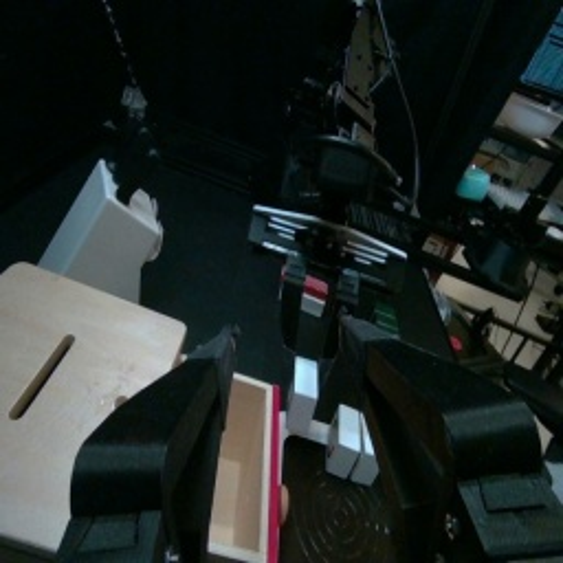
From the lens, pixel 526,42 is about 74.3 centimeters away.
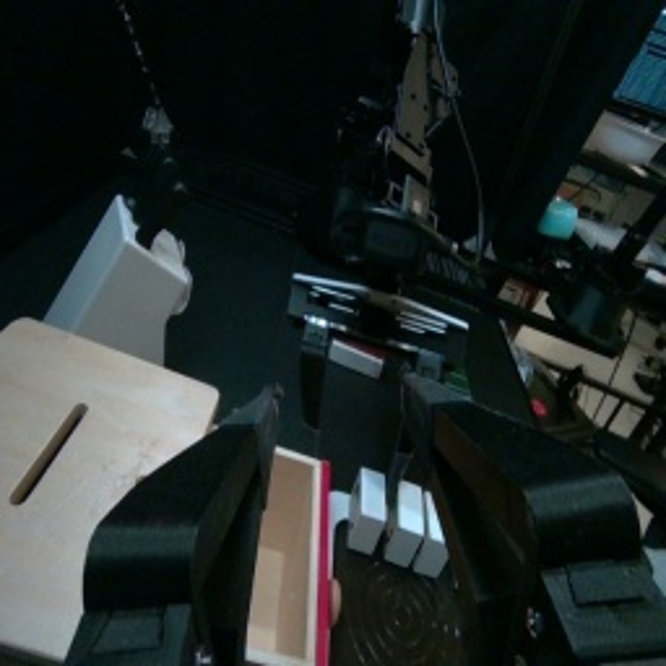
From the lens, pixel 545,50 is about 76.2 centimeters away.
